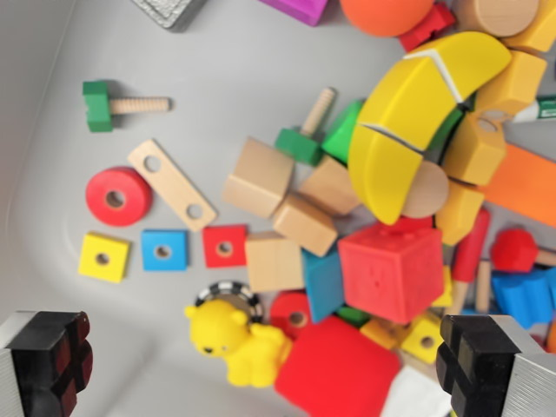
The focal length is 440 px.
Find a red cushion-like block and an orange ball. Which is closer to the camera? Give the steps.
Red cushion-like block: pixel (391, 268), depth ≈ 30.9 cm
Orange ball: pixel (380, 17), depth ≈ 27.5 cm
Comparison: 27.5 < 30.9
Closer: orange ball
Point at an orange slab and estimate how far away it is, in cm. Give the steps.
Pixel: (522, 187)
Edges: (516, 211), (538, 156)
Apparent size = √((538 - 516)² + (211 - 156)²) = 59 px
Physical size ≈ 4.5 cm
Depth = focal length × physical size / apparent size = 440 × 4.5 / 59 = 33.6 cm
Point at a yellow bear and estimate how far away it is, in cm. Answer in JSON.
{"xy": [255, 349], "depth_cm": 36.3}
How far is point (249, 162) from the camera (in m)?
0.341
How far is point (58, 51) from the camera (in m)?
0.316
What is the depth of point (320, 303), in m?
0.332
